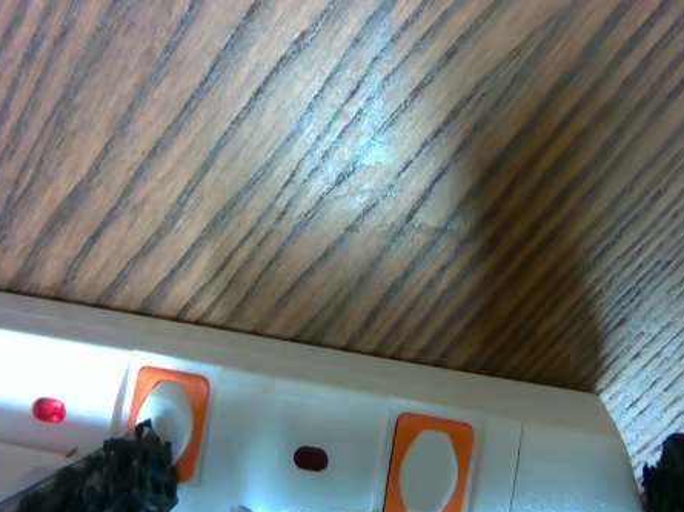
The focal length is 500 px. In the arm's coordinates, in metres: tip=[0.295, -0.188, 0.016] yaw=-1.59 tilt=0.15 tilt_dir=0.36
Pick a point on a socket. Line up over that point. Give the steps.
Socket: pixel (546, 448)
Where the gripper would land: (417, 450)
Gap right in the image ≈ 0.025 m
Gap up in the image ≈ -0.001 m
Image right, in the arm's axes = (cos(yaw), sin(yaw)) = (cos(-1.59), sin(-1.59)) = (-0.019, -1.000)
Image up, in the arm's axes = (-sin(yaw), cos(yaw)) = (1.000, -0.019)
Move = gap right × image right + gap up × image up = 0.025 × (-0.019, -1.000) + (-0.001) × (1.000, -0.019) = (-0.001, -0.025) m
Goal = tip + move = (0.295, -0.188) + (-0.001, -0.025) = (0.294, -0.213) m
Distance to move = √((-0.001)² + (-0.025)²) = 0.025 m
Lined up before moving (within 0.02 m)? 0.025 ≥ 0.02, so no
